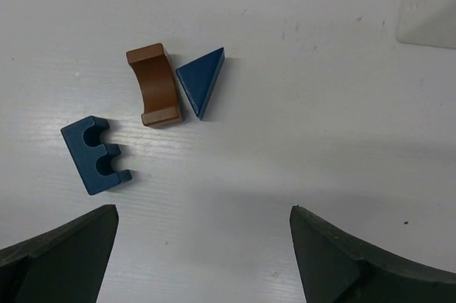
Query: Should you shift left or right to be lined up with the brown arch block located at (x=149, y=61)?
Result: left
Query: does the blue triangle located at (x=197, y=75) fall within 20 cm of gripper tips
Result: yes
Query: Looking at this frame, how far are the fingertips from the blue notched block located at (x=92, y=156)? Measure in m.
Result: approximately 0.134 m
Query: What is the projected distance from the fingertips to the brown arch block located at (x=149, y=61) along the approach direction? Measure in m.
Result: approximately 0.139 m
